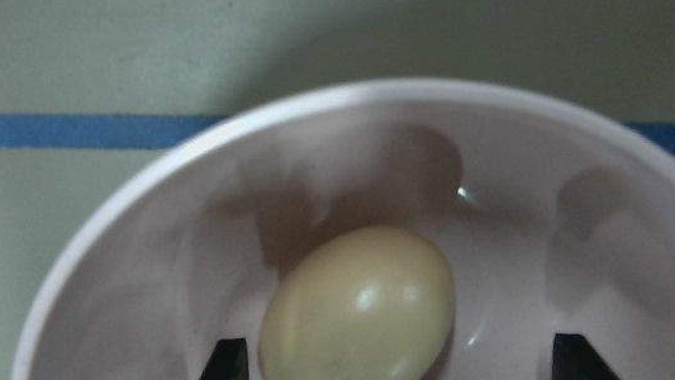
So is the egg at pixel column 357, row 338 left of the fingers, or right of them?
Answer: From what I can see, left.
